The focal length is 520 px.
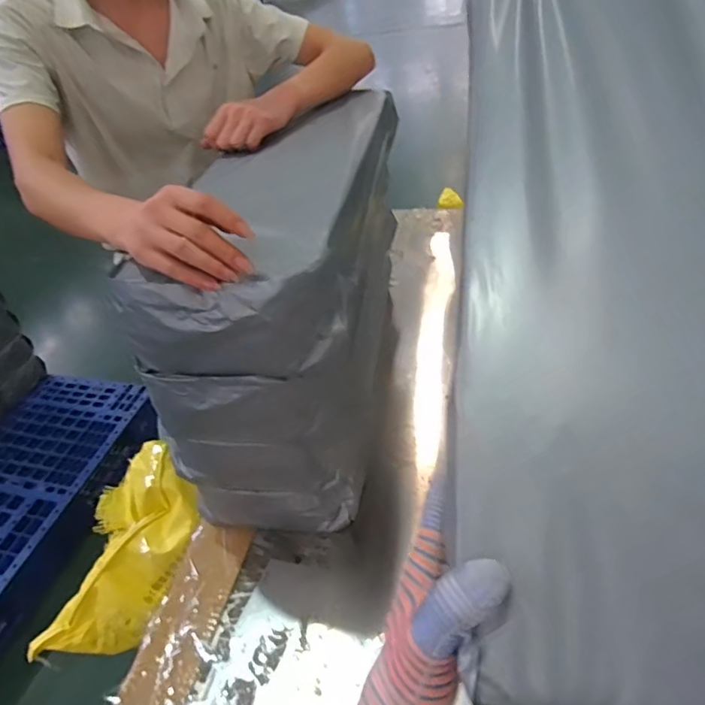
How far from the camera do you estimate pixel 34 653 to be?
904 mm

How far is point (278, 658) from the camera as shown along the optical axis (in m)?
0.628

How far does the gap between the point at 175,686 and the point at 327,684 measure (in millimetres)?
181

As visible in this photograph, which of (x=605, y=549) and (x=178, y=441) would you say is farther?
(x=178, y=441)

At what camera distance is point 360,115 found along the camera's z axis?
775mm

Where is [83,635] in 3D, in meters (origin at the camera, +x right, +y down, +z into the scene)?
(-0.482, 0.508, 0.929)

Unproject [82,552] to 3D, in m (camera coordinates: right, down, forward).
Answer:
(-0.892, 0.659, 1.709)

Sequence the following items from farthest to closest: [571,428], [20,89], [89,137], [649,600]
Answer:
1. [89,137]
2. [20,89]
3. [571,428]
4. [649,600]

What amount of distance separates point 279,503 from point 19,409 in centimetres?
177.1

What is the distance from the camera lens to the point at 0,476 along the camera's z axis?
5.792 feet

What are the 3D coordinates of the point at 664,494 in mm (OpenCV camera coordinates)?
(146, 67, 243)

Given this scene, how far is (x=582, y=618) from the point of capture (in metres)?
0.230

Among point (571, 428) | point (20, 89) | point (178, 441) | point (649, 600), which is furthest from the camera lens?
point (20, 89)

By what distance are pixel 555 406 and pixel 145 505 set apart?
908mm

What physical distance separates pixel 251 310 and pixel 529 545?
0.309 meters

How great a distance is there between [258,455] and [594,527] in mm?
458

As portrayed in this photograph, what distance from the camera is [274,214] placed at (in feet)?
2.506

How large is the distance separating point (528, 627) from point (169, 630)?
1.894ft

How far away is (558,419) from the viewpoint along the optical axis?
27.1 centimetres

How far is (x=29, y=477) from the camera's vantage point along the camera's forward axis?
68.97 inches

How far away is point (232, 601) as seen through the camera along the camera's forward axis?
684 millimetres

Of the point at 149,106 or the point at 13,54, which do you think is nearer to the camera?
the point at 13,54
